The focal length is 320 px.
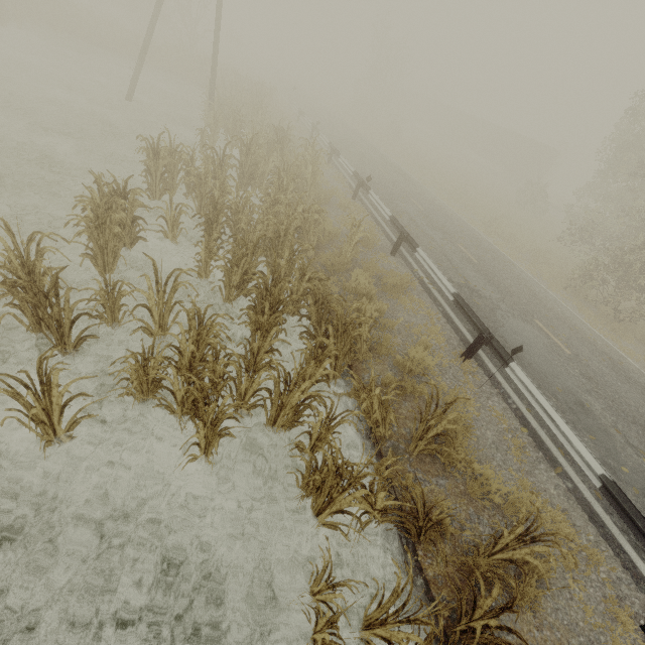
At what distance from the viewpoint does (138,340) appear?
5945 mm

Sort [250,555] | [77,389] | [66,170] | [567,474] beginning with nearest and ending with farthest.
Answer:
[250,555], [77,389], [567,474], [66,170]

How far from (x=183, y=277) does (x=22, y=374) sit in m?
3.57

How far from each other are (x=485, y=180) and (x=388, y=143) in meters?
12.4

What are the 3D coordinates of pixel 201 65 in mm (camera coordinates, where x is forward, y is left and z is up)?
(24547, 9243, 19599)

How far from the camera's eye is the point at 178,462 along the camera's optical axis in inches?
183

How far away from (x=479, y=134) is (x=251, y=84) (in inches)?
1370

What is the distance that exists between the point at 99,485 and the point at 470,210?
943 inches

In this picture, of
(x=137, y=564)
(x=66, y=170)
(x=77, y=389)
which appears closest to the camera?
(x=137, y=564)

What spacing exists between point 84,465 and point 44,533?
787mm

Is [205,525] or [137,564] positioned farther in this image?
[205,525]

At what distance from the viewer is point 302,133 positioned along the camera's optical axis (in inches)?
904

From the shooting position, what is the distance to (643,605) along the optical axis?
4727mm

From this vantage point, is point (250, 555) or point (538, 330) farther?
point (538, 330)

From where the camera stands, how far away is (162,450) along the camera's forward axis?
4676 millimetres

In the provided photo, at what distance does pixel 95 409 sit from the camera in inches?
189

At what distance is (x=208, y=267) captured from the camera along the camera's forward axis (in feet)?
23.9

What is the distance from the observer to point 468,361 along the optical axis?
25.8ft

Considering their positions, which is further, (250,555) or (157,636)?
(250,555)

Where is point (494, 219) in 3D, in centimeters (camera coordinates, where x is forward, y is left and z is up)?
(1966, -1047, 630)

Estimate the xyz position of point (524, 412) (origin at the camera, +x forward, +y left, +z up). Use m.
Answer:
(7.03, -4.41, -1.97)

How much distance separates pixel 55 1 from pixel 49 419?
32.4 m
